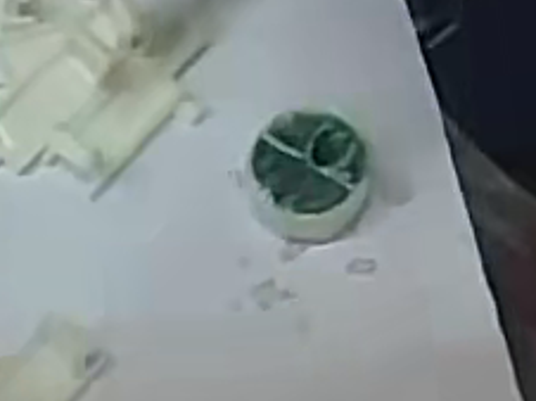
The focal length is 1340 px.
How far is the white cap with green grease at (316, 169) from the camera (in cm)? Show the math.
Endpoints: (307, 110), (307, 244)
True span ≈ 3.6 cm
Span in pixels = 244 - 110 = 134 px
Depth = focal length · true span / span in pixels = 1340 · 3.6 / 134 = 36.0 cm
